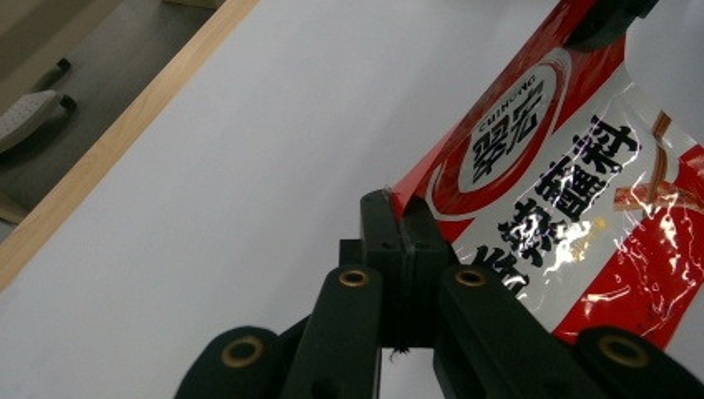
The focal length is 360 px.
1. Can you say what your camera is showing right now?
Black gripper jaws are at the edge of a shiny red and silver packet with Chinese writing, above a white table with a wooden edge.
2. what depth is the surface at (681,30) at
25.9 centimetres.
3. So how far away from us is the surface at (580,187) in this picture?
21.1 centimetres.
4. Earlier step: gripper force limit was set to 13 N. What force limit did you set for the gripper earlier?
The gripper force limit was set to 13 N.
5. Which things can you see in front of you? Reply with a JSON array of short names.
["food packet", "black gripper", "white table with wooden edge", "grey floor", "white object with dark tips on the floor"]
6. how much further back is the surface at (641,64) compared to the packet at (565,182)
4.2 centimetres.
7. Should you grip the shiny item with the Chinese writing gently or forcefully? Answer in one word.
Gently
